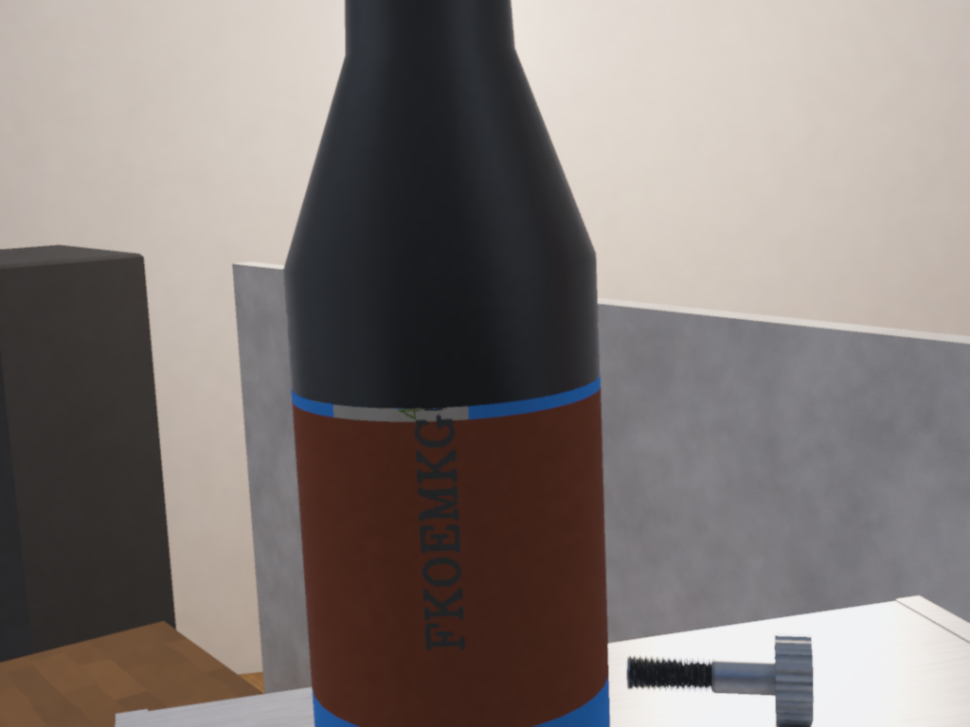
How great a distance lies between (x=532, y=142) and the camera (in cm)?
23.0

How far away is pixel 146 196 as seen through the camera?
9.807ft

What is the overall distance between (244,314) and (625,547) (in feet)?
1.94

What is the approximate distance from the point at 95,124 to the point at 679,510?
245.0 cm

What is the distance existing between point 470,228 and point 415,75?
29mm

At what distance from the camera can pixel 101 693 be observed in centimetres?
113.5

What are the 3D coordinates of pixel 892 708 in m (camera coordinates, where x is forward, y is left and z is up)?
(0.357, -0.114, -0.096)

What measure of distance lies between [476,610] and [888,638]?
8.90 inches

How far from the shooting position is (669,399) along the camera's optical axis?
0.81 meters

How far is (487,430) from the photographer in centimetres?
22.2

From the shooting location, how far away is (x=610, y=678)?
0.39m

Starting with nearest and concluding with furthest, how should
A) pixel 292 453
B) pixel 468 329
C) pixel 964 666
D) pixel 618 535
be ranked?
pixel 468 329
pixel 964 666
pixel 618 535
pixel 292 453

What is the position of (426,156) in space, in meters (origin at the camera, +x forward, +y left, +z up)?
(0.221, 0.010, 0.036)

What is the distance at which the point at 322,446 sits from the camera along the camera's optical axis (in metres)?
0.23

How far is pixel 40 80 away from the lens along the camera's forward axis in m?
2.91

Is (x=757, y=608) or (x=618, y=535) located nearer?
(x=757, y=608)

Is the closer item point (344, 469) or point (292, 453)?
point (344, 469)

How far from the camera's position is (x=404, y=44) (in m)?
0.23

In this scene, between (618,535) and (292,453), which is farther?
(292,453)

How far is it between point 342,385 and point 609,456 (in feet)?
2.13

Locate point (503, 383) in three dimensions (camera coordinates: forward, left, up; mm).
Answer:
(222, -3, -4)

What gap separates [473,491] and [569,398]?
0.03 meters

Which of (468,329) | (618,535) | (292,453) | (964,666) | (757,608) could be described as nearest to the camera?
(468,329)
